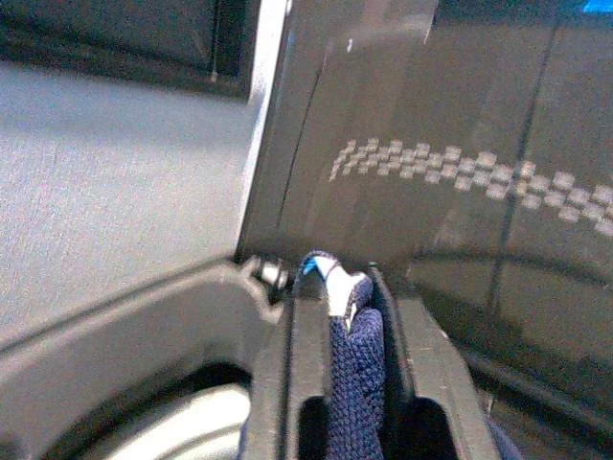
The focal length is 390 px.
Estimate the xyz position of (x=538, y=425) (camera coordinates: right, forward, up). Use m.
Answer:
(0.149, 0.248, -0.128)

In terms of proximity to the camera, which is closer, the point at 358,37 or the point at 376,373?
the point at 376,373

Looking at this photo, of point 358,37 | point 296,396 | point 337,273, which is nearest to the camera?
point 296,396

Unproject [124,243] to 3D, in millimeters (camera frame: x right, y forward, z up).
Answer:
(-219, 463, -22)

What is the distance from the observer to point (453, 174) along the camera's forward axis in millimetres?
280

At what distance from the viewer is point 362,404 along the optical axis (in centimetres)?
7.3

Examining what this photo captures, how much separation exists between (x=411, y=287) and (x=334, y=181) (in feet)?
0.819

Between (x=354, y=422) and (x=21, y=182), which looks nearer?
(x=354, y=422)

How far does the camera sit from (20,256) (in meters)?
0.380

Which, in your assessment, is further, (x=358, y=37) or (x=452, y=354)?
(x=358, y=37)

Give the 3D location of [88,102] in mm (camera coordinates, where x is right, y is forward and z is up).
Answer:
(-218, 385, 123)

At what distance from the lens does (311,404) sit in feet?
0.211

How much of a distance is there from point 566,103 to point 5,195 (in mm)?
457

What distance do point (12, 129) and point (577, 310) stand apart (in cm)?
46.5

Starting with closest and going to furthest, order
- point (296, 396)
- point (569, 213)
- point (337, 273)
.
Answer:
point (296, 396)
point (337, 273)
point (569, 213)

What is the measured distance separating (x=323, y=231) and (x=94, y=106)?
0.876ft

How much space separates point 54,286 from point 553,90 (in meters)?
0.482

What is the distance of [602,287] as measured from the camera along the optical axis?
23.3cm

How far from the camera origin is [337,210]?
1.097ft

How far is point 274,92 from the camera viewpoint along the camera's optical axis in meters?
0.381

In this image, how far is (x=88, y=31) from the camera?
0.370 metres

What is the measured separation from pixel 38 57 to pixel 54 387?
279 mm

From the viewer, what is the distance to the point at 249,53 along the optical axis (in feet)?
1.654
